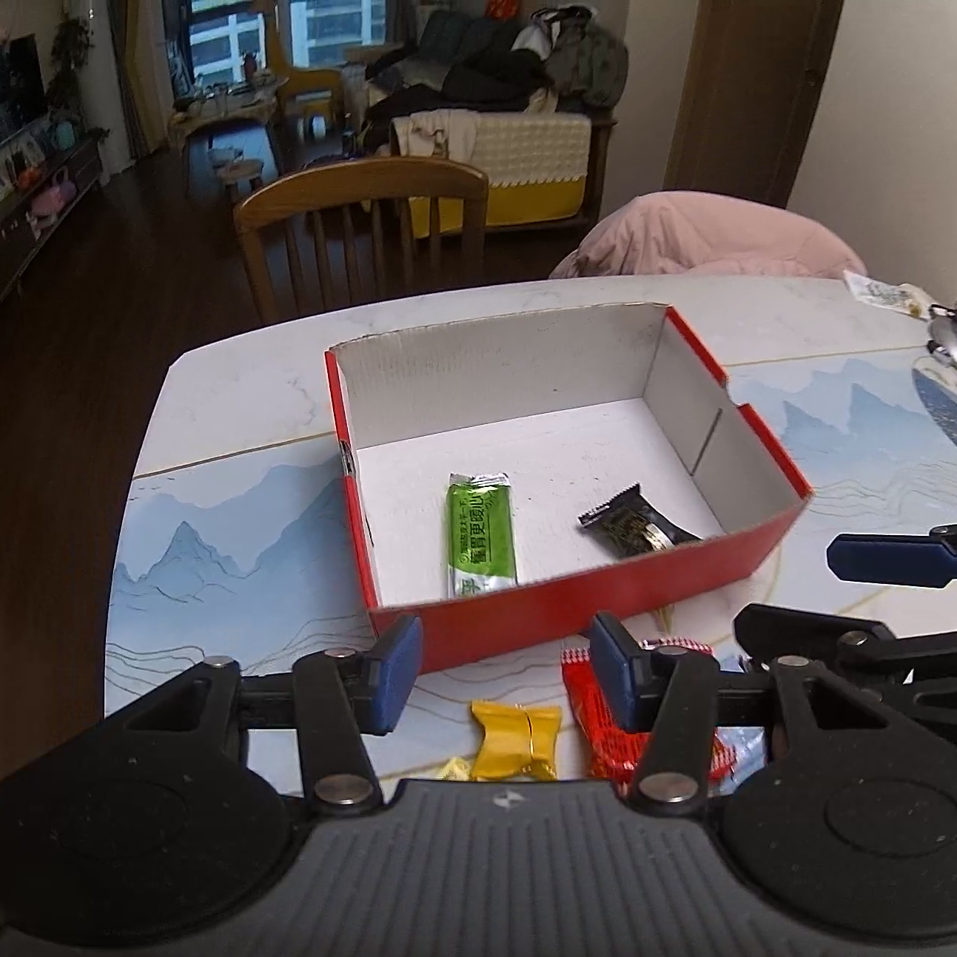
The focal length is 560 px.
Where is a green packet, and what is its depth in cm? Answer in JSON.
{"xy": [480, 535], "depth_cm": 38.9}
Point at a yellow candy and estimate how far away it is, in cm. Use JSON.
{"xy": [517, 741], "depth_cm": 30.3}
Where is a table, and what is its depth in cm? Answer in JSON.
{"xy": [230, 413], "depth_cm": 47.9}
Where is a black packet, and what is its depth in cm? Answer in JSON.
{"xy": [636, 522], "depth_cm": 39.3}
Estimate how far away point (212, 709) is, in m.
0.07
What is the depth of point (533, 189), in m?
1.87
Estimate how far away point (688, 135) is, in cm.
191.1
